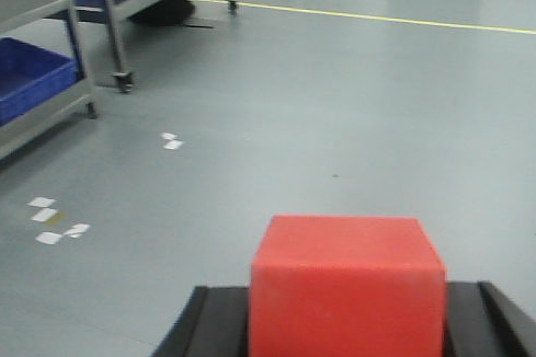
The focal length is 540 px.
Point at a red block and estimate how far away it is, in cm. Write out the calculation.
Pixel: (349, 288)
Edges: (250, 327), (442, 331)
Apparent size = √((442 − 250)² + (331 − 327)²) = 192 px
Actual size ≈ 3.5 cm
Depth = focal length × actual size / apparent size = 540 × 3.5 / 192 = 9.8 cm
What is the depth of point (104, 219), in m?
1.718
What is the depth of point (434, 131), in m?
2.214
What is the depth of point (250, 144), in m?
2.125
